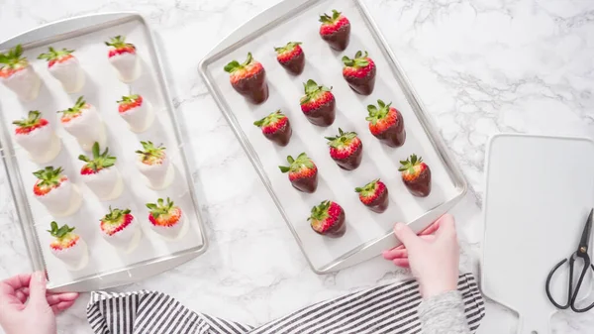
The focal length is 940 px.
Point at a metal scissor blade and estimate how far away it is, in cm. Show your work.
Position in the image: (586, 235)
Edges: (581, 253), (593, 208)
Apparent size = √((593 − 581)² + (253 − 208)²) = 47 px
Actual size ≈ 4.7 cm
Distance = focal length × actual size ÷ apparent size = 940 × 4.7 ÷ 47 = 94.0 cm
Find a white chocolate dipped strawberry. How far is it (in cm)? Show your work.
Position in the image: (101, 173)
Edges: (93, 144), (113, 198)
Apparent size = √((113 − 93)² + (198 − 144)²) = 58 px
Actual size ≈ 5.8 cm
Distance = focal length × actual size ÷ apparent size = 940 × 5.8 ÷ 58 = 94.0 cm
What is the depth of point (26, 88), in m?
0.955
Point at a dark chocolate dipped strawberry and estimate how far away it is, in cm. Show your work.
Position in the image: (248, 79)
Edges: (235, 60), (264, 100)
Apparent size = √((264 − 235)² + (100 − 60)²) = 49 px
Actual size ≈ 5.0 cm
Distance = focal length × actual size ÷ apparent size = 940 × 5.0 ÷ 49 = 95.9 cm
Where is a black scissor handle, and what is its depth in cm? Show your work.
Position in the image: (569, 284)
Edges: (559, 308), (563, 259)
Apparent size = √((563 − 559)² + (308 − 259)²) = 49 px
Actual size ≈ 5.1 cm
Distance = focal length × actual size ÷ apparent size = 940 × 5.1 ÷ 49 = 97.8 cm
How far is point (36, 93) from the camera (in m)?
0.970
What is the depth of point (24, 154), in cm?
96.8
